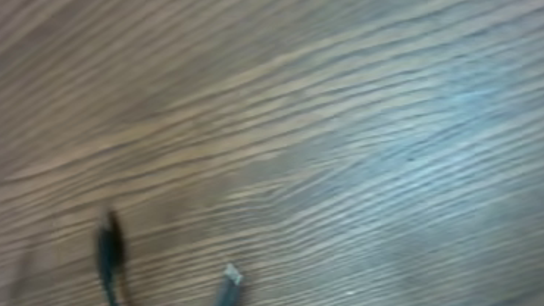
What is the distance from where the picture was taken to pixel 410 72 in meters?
0.252

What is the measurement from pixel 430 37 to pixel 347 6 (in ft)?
0.164

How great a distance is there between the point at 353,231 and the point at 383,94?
0.076 meters

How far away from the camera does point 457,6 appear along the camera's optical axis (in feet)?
0.803

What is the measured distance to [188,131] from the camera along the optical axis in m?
0.305

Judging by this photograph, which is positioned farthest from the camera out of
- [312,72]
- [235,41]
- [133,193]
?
[133,193]

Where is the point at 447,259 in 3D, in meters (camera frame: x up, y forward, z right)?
(-0.055, 0.236, 0.091)

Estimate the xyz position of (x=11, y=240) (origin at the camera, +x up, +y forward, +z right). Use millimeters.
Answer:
(-63, 357, -183)

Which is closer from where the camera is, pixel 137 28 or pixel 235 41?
pixel 235 41

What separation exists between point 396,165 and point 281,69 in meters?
0.087

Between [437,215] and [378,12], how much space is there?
0.377 ft

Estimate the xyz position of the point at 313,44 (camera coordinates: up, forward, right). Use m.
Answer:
(0.061, 0.276, 0.025)

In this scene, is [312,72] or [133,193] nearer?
[312,72]

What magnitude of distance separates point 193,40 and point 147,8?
0.042m

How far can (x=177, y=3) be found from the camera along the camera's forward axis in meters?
0.315

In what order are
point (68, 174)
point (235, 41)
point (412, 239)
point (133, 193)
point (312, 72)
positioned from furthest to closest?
point (68, 174)
point (133, 193)
point (235, 41)
point (312, 72)
point (412, 239)

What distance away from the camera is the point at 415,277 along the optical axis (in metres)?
0.242

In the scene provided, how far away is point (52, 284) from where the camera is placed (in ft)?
1.113

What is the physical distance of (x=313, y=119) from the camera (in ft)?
0.893

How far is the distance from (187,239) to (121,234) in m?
0.049

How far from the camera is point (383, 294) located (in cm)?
24.8

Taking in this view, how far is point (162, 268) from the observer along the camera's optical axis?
0.305 m
